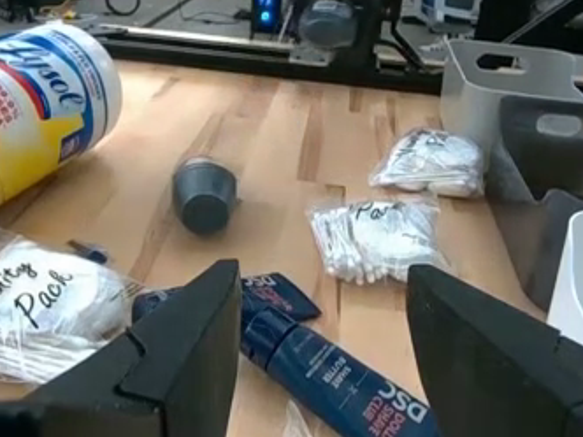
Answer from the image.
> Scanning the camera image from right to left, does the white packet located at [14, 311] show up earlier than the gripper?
no
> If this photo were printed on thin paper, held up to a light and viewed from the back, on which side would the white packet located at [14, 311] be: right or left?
right
